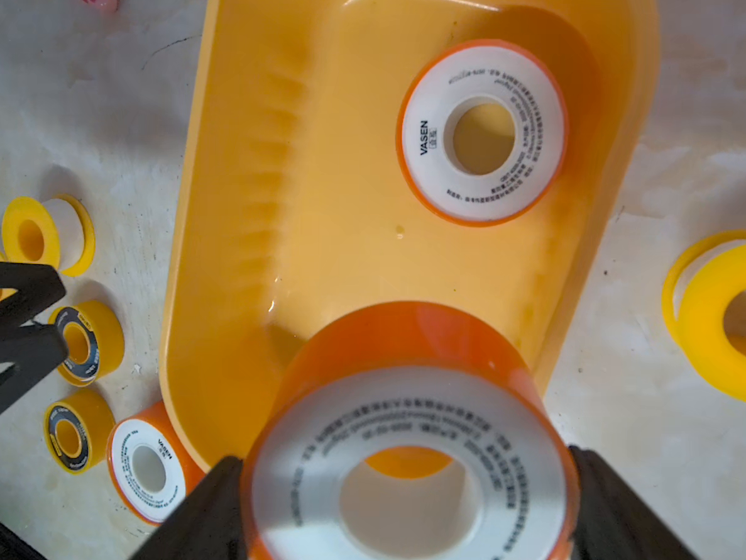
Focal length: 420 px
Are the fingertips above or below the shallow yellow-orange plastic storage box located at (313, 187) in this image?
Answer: below
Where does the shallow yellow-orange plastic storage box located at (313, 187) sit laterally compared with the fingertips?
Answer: left by 5.4 centimetres
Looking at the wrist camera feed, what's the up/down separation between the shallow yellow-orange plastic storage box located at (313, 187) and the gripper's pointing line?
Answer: up by 0.8 centimetres
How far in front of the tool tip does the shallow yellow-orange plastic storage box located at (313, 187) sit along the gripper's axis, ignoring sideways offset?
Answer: about 15.8 centimetres
